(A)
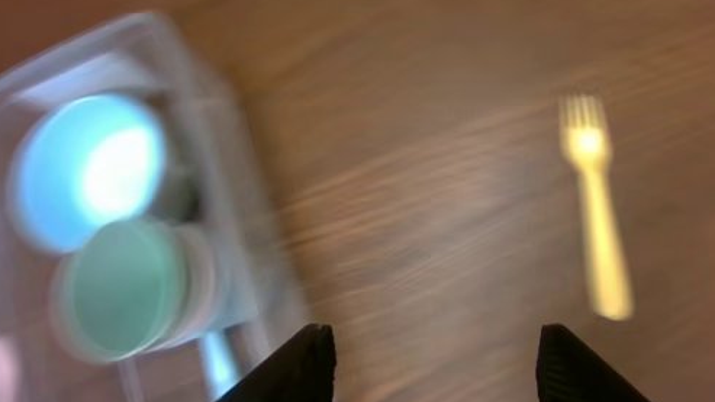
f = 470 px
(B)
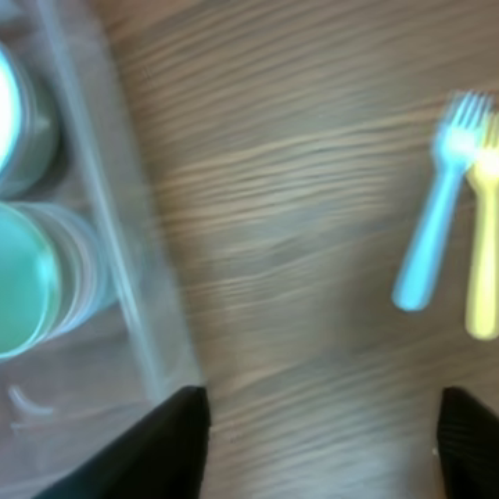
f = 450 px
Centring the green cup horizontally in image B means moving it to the right.
